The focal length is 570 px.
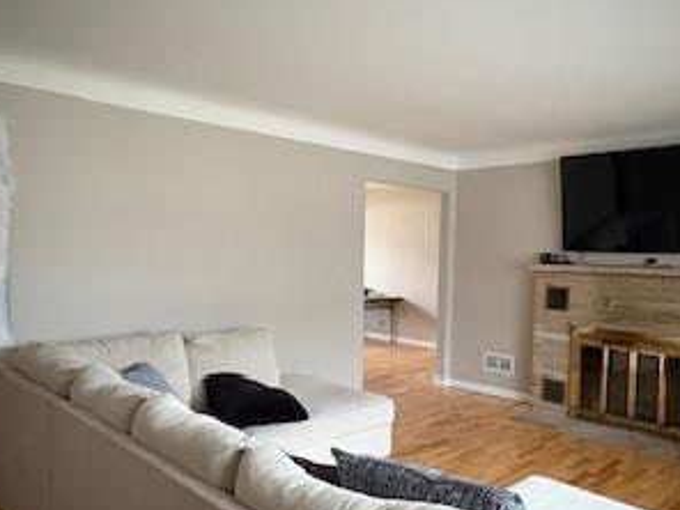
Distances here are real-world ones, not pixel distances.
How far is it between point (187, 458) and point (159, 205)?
2.48 metres

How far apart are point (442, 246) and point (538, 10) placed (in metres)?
3.73

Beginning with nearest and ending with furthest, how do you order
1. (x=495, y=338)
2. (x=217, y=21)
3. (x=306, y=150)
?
(x=217, y=21) < (x=306, y=150) < (x=495, y=338)

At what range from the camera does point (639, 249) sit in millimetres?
4537

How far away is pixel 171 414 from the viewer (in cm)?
190

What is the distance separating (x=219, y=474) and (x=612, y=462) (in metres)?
3.18

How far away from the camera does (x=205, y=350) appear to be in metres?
3.58

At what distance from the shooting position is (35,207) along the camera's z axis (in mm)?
3348

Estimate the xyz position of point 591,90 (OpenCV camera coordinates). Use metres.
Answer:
(1.51, -0.97, 3.41)

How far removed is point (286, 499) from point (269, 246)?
3179 mm

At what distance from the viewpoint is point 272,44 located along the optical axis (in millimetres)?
2878

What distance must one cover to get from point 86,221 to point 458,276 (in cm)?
363

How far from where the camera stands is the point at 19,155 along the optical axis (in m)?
3.29

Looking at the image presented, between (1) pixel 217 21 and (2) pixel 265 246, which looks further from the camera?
(2) pixel 265 246

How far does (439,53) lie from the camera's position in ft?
9.51

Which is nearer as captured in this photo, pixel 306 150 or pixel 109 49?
pixel 109 49

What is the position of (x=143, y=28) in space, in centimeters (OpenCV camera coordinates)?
(-90, -103, 277)

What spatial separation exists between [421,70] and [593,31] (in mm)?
918

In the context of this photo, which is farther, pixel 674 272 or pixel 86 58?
pixel 674 272

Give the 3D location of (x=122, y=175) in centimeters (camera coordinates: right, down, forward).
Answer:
(-134, -48, 368)

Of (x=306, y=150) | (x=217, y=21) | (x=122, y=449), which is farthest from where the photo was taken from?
(x=306, y=150)

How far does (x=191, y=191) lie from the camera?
13.1ft

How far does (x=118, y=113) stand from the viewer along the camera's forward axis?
12.0ft
